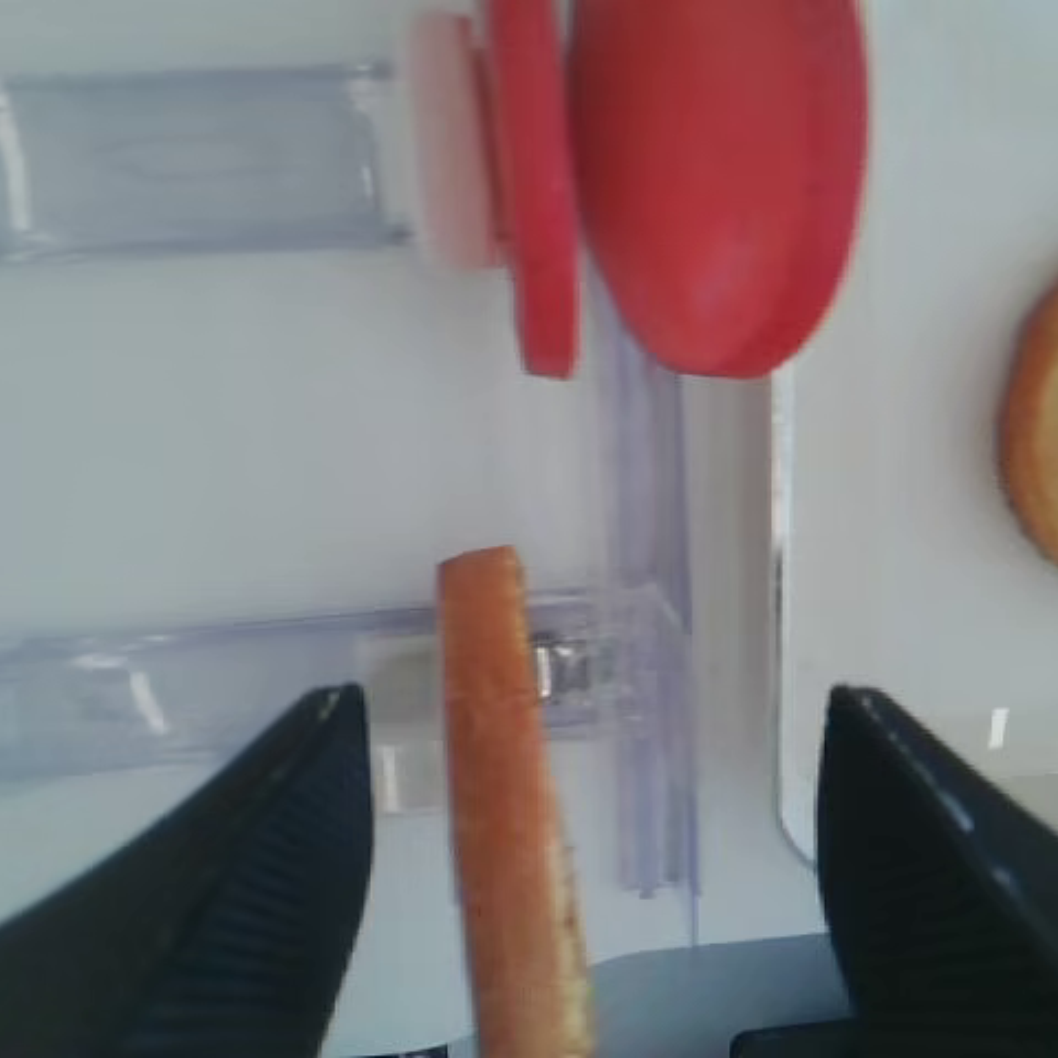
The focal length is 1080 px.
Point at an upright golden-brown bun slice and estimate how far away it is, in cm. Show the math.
Location: (510, 818)
Opposite edges: (450, 814), (555, 800)
Size in the image = √((555 − 450)² + (814 − 800)²) = 106 px
True size ≈ 1.5 cm
Depth = focal length × true size / size in the image = 1080 × 1.5 / 106 = 15.3 cm
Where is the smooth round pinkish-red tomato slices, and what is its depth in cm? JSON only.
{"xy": [708, 179], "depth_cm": 15.9}
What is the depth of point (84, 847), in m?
0.254
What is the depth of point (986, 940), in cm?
7.6
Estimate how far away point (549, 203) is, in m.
0.143
